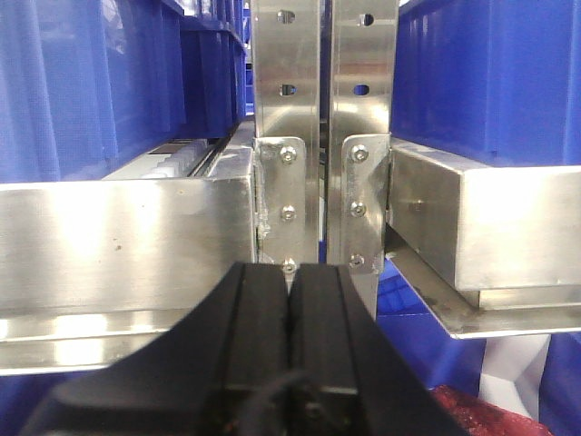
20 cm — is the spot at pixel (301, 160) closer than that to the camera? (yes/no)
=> no
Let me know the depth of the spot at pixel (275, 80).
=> About 32.2 cm from the camera.
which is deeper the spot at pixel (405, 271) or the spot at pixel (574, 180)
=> The spot at pixel (405, 271) is farther.
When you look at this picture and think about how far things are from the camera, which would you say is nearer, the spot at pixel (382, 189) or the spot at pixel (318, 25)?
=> The spot at pixel (318, 25) is closer to the camera.
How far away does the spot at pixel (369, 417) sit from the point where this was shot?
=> Looks like 6.1 cm.
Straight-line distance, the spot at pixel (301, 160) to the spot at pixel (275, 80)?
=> I get 6.1 cm.
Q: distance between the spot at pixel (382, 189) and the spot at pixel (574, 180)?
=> I get 14.5 cm.
